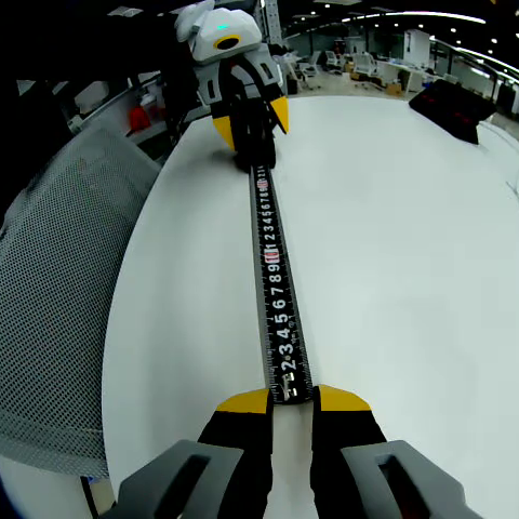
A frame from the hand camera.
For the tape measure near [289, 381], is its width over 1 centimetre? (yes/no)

Yes

